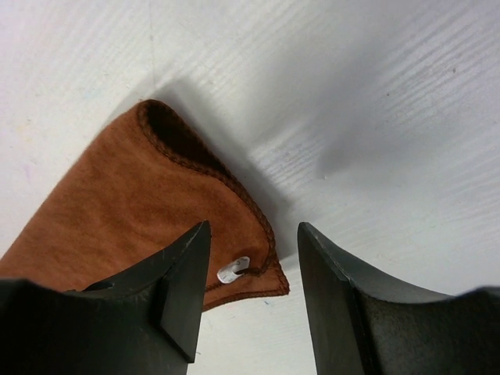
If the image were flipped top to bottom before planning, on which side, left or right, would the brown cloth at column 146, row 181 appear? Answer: Left
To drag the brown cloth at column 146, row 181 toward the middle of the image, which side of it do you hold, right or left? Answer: Right
